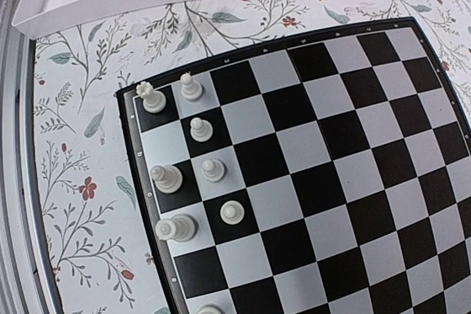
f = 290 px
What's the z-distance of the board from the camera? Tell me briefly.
Maybe 18.5 cm.

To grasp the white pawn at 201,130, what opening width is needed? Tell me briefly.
1.5 cm or so.

